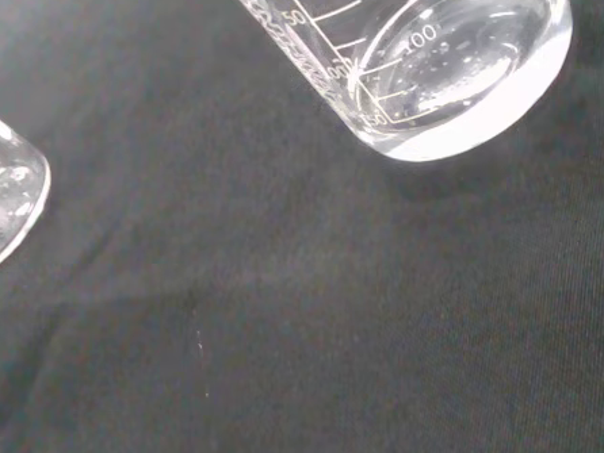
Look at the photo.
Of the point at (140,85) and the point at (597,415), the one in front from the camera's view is the point at (597,415).
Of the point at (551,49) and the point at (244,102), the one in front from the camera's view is the point at (551,49).
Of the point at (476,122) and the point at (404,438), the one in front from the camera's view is the point at (404,438).
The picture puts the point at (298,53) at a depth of 19.0 centimeters.
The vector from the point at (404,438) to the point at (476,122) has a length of 7.6 centimeters.
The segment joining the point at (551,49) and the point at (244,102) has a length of 11.3 centimeters.
